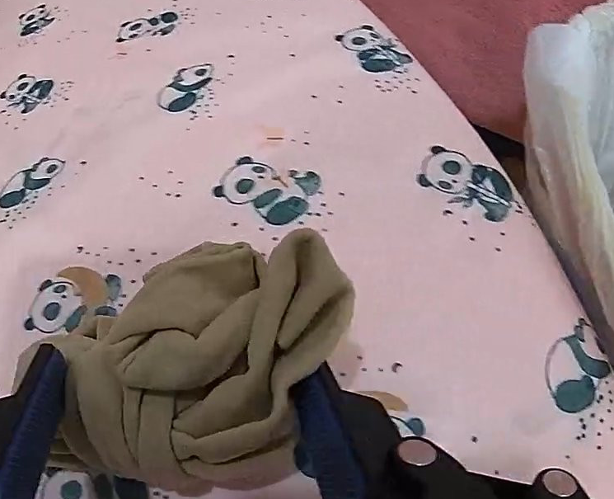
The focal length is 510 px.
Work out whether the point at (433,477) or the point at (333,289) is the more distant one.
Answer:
The point at (333,289)
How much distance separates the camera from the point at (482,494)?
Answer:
Roughly 7.7 centimeters
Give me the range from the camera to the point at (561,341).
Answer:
Roughly 13.3 centimeters
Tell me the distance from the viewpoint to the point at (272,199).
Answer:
Roughly 16.9 centimeters
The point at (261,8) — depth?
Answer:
Roughly 23.4 centimeters
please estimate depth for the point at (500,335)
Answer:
Roughly 13.7 centimeters
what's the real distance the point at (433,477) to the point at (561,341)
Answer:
Roughly 7.9 centimeters
